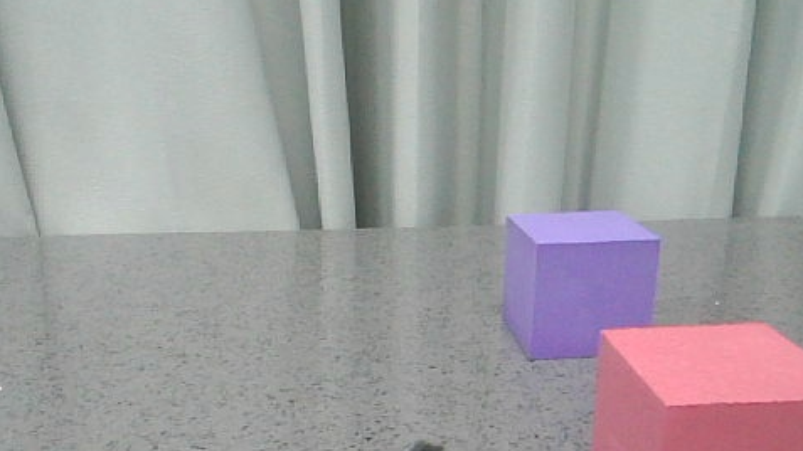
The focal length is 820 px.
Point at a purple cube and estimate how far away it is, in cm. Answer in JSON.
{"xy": [581, 278], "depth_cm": 39.3}
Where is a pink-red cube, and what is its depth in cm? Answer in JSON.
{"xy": [723, 448], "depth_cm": 23.8}
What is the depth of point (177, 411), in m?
0.358
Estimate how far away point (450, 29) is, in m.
0.644
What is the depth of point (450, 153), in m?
0.683
